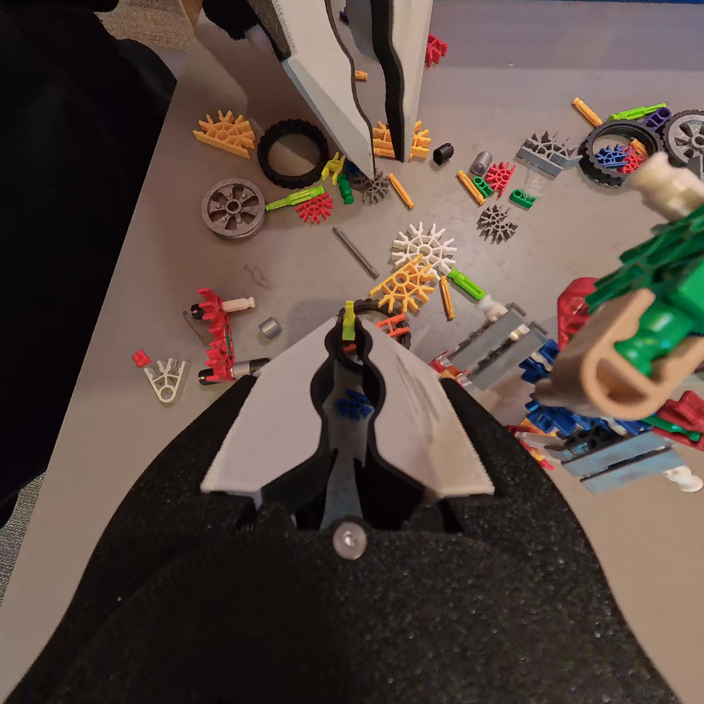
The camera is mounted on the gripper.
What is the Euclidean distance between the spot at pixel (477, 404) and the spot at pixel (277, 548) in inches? 2.5
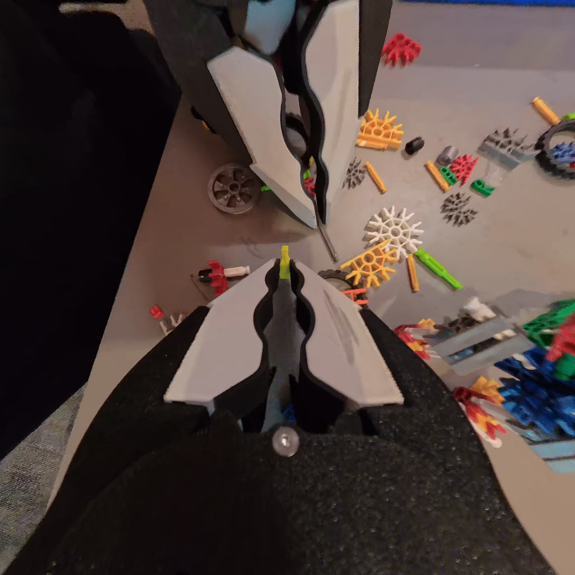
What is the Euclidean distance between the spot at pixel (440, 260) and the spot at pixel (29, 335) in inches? 10.1
